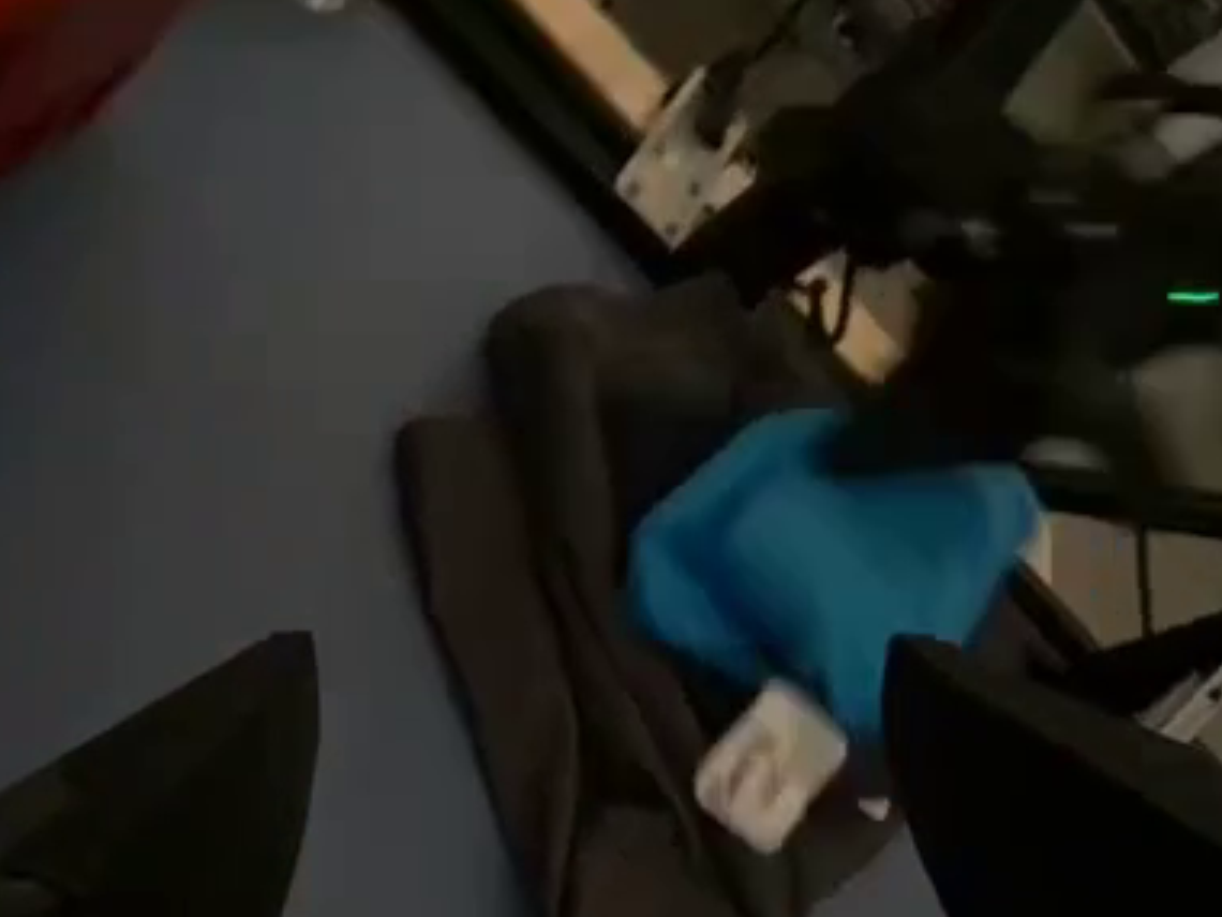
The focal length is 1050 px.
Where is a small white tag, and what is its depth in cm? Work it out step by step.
Location: (770, 764)
Opposite edges: (723, 826), (817, 708)
Apparent size = sqrt((817 - 723)^2 + (826 - 708)^2) = 151 px
Real size ≈ 5.4 cm
Distance = focal length * real size / apparent size = 1050 * 5.4 / 151 = 37.5 cm
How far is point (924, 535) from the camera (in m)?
0.388
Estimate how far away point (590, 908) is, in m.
0.350
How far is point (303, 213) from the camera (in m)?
0.435
